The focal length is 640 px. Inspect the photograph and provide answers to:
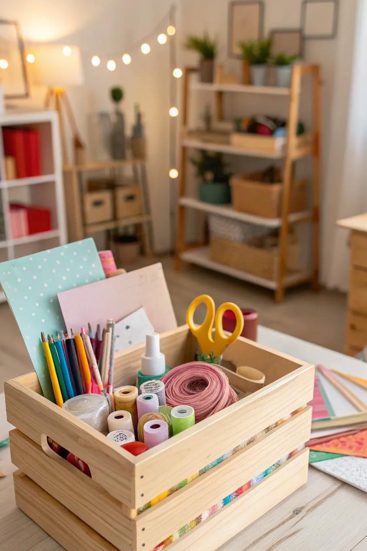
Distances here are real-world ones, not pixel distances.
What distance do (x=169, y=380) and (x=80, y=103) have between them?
10.9 feet

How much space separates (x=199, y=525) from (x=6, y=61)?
331 centimetres

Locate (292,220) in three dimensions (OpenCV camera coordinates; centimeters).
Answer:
(62, -31, 363)

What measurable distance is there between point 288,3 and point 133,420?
132 inches

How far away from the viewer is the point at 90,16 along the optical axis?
3932 mm

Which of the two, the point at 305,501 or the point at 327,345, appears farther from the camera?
the point at 327,345

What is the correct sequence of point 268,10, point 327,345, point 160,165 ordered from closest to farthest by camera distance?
point 327,345, point 268,10, point 160,165

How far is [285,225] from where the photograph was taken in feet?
11.6

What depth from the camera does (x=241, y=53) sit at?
4007mm

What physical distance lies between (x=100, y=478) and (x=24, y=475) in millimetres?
240

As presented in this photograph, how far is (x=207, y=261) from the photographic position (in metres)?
4.01

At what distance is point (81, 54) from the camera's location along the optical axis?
394cm

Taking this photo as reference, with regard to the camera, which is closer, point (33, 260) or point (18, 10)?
point (33, 260)

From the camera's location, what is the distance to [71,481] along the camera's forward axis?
0.85m

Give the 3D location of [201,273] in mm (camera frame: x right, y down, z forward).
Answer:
(119, -13, 4180)

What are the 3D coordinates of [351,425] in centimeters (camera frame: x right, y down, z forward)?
(32, 28, 118)

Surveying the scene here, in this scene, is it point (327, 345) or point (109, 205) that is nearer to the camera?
point (327, 345)

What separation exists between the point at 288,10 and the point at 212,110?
0.86 m

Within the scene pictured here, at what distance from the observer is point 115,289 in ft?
3.77

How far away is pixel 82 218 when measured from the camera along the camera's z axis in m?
3.98

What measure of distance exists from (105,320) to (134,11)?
11.4 ft

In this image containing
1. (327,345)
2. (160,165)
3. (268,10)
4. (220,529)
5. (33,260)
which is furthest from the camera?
(160,165)

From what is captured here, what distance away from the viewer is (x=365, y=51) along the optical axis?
3.33m
